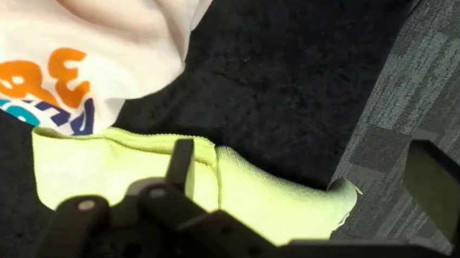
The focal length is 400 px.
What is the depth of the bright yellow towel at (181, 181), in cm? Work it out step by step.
True size ≈ 27.0 cm
Edge pixels: (34, 158), (351, 208)
Size in the image = √((351 - 34)² + (208 - 158)²) = 321 px
Distance = focal length × true size / size in the image = 400 × 27.0 / 321 = 33.6 cm
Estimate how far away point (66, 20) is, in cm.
19.7
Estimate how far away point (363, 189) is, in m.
1.52
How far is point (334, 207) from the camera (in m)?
0.34
